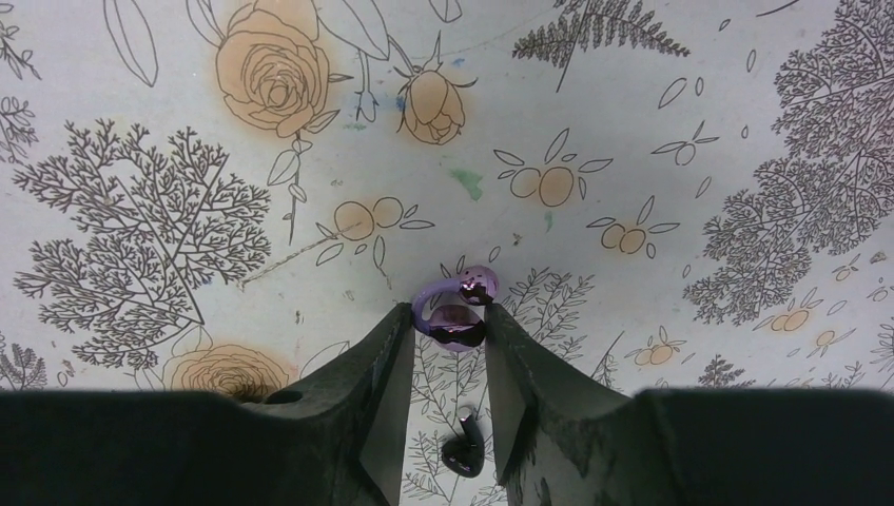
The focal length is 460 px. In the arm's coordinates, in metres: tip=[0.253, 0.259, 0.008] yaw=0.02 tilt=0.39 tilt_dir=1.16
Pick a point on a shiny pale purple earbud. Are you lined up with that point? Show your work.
Shiny pale purple earbud: at (454, 327)
Spot straight below the gripper: (448, 314)
Error right in the picture ≈ 0.000 m
Error up in the picture ≈ 0.001 m
Picture right, in the arm's axes = (cos(yaw), sin(yaw)) = (cos(0.02), sin(0.02)) = (1.000, 0.020)
Picture up, in the arm's axes = (-sin(yaw), cos(yaw)) = (-0.020, 1.000)
Move = error right * picture right + error up * picture up = 0.000 * (1.000, 0.020) + 0.001 * (-0.020, 1.000) = (0.000, 0.001) m
New position = tip + move = (0.253, 0.259) + (0.000, 0.001) = (0.253, 0.260) m
Distance to move = sqrt(0.000^2 + 0.001^2) = 0.001 m
Lined up (within 0.02 m)? 0.001 < 0.02, so yes
